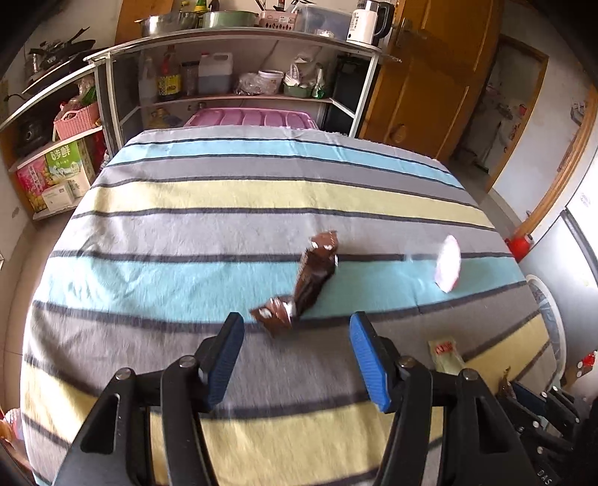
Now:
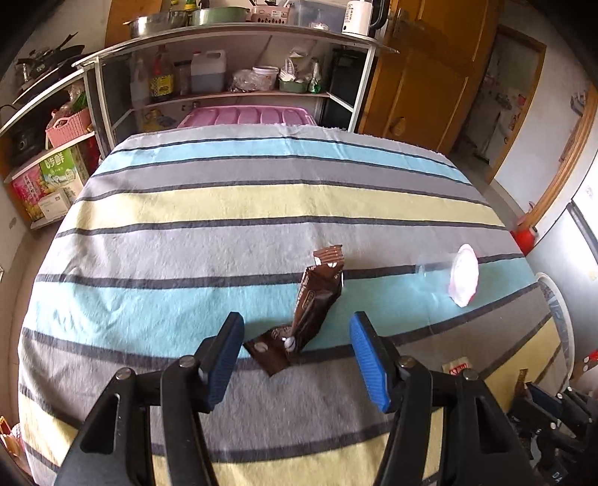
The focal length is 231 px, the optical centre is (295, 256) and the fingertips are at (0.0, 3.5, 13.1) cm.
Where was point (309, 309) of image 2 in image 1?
[308, 284]
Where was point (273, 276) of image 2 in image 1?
[278, 255]
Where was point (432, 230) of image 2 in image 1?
[422, 226]
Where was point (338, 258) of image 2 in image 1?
[332, 242]
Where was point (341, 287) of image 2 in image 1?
[335, 267]
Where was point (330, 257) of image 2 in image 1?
[326, 241]
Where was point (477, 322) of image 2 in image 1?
[462, 308]
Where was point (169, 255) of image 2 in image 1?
[184, 235]
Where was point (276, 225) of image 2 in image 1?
[281, 215]
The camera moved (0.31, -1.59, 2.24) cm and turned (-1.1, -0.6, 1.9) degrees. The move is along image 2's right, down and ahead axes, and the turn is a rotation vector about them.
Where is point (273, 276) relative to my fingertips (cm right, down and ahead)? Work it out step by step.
In image 1: (278, 255)
Lens distortion: small
Without the rotation = (278, 255) rotated by (1.1, 0.6, -1.9) degrees = (280, 251)
Shift in y = 251 - 276 = -25 px
Pixels from centre = 251 - 256 = -5 px
Depth = (focal length · move down - pixels from centre · move ahead) / shift = (231 · (-1.59) - (-5) · 2.24) / (-25) = (-367.29 - (-11.2)) / (-25) = -356.09 / (-25) = 14.2 cm
Right of the camera = (x - centre x) · depth / focal length = (273 - 295) · 14.2 / 231 = -1.4 cm
Down from the camera = (y - centre y) · depth / focal length = (276 - 256) · 14.2 / 231 = 1.2 cm
From the fingertips = (right, down, depth) - fingertips = (-1.4, 1.2, 14.2) - (0.0, 3.5, 13.1) = (-1.4, -2.3, 1.1) cm
Between the fingers? no
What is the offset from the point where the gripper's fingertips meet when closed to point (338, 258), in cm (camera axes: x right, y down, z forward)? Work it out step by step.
In image 1: (332, 242)
Lens distortion: small
Without the rotation = (332, 242) rotated by (1.1, 0.6, -1.9) degrees = (334, 236)
Shift in y = 236 - 258 = -22 px
Pixels from centre = 236 - 256 = -20 px
Depth = (focal length · move down - pixels from centre · move ahead) / shift = (231 · (-1.59) - (-20) · 2.24) / (-22) = (-367.29 - (-44.8)) / (-22) = -322.49 / (-22) = 14.7 cm
Right of the camera = (x - centre x) · depth / focal length = (338 - 295) · 14.7 / 231 = 2.7 cm
Down from the camera = (y - centre y) · depth / focal length = (258 - 256) · 14.7 / 231 = 0.1 cm
From the fingertips = (right, down, depth) - fingertips = (2.7, 0.1, 14.7) - (0.0, 3.5, 13.1) = (2.7, -3.4, 1.6) cm
Between the fingers? no
